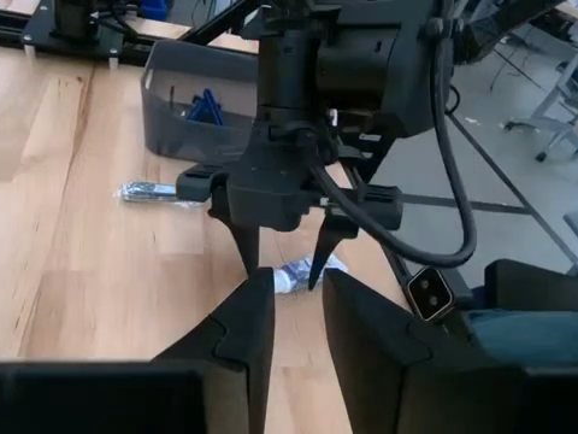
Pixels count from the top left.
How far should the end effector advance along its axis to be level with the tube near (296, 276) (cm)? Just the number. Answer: 22.3
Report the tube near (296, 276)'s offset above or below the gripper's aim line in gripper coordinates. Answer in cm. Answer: down by 11.5
